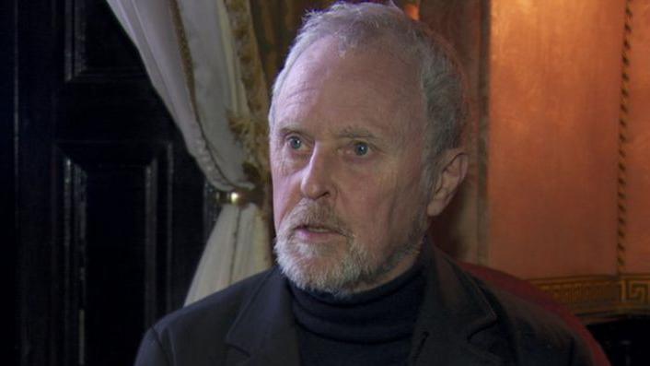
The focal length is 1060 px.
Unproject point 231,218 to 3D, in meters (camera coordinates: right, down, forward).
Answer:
(-0.25, 0.09, 2.87)

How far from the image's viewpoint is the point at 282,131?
6.09 ft

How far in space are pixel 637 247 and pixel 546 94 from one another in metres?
0.81

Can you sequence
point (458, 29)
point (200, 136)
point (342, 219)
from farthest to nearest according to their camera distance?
point (458, 29), point (200, 136), point (342, 219)

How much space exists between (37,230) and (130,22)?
826 millimetres

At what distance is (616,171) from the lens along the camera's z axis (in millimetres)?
4078

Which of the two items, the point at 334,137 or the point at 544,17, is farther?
the point at 544,17

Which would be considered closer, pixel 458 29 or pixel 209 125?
pixel 209 125

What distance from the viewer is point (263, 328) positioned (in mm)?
1893

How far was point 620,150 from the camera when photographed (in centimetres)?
408

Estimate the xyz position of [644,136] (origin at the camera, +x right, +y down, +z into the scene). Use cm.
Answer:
(123, -18, 410)

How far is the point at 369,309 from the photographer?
73.4 inches

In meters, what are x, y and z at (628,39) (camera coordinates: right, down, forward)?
(1.16, -0.55, 4.07)

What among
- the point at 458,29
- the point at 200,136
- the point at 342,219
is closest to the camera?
the point at 342,219

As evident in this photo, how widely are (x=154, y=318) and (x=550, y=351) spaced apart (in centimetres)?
150

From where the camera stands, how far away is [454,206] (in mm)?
3553

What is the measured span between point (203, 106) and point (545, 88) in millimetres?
1463

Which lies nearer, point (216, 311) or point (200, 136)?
point (216, 311)

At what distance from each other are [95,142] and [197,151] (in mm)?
521

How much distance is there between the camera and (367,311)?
186 cm

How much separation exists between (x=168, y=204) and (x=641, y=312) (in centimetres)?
197

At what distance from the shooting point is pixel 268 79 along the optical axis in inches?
112

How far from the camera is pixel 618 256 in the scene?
4.11 metres
